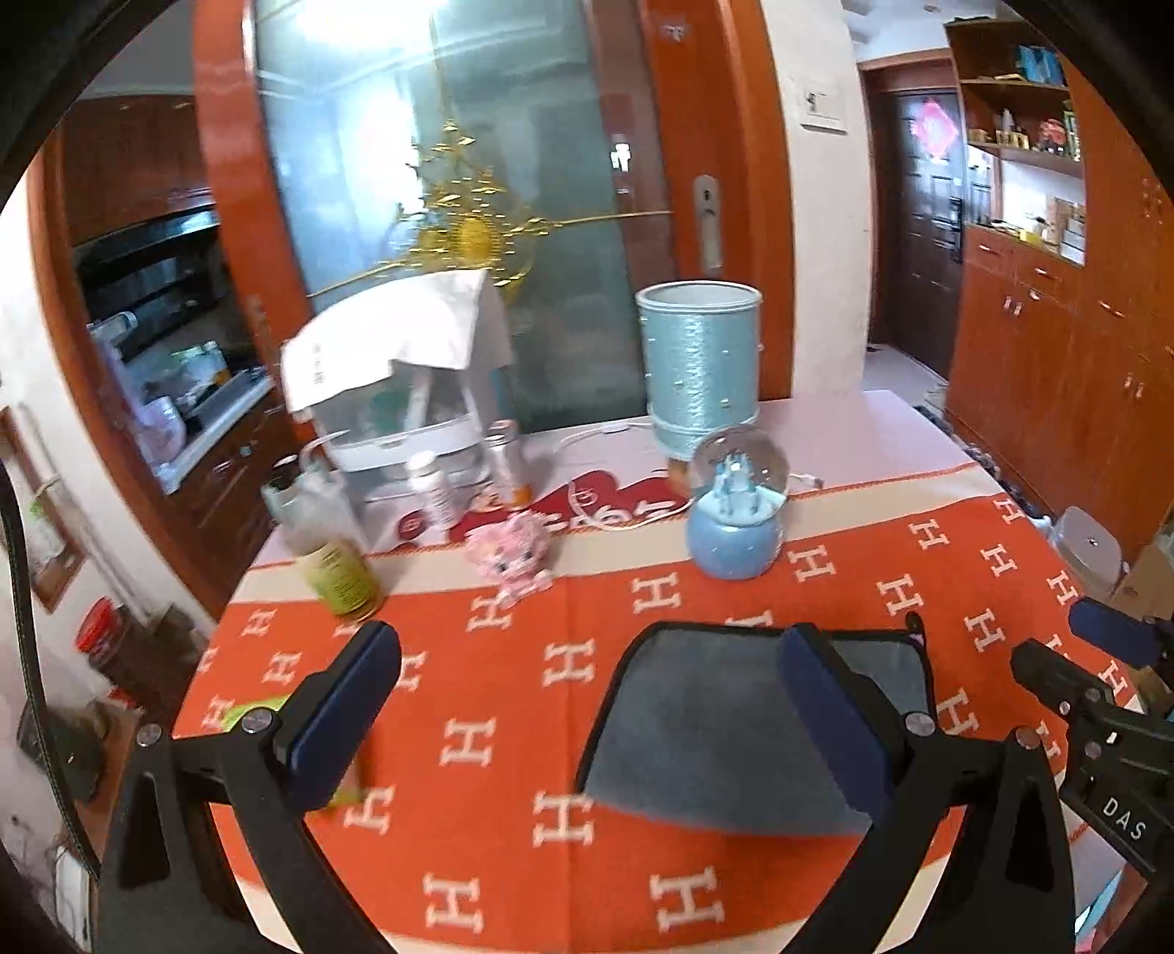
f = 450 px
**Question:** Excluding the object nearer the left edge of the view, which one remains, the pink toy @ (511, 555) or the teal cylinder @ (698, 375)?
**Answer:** The teal cylinder.

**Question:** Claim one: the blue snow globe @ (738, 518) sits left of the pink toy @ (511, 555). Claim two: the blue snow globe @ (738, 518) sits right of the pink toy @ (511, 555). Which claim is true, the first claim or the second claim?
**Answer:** The second claim.

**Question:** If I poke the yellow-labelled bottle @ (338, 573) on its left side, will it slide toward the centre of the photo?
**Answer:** Yes.

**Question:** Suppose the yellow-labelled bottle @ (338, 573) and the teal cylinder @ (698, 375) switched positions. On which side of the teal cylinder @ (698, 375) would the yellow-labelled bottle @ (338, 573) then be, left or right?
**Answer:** Right.

